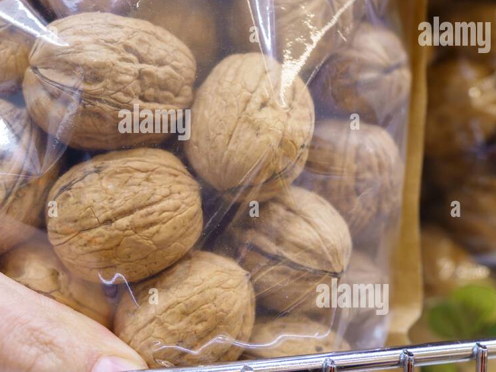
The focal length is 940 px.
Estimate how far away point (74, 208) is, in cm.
22.1
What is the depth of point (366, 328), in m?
0.259
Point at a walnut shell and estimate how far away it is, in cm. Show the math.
Pixel: (107, 80)
Edges: (23, 80), (192, 82)
Apparent span = sqrt((192 - 23)^2 + (82 - 80)^2) = 169 px
Real span ≈ 4.1 cm
Distance = focal length * real span / apparent span = 940 * 4.1 / 169 = 22.8 cm
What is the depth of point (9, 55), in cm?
23.7
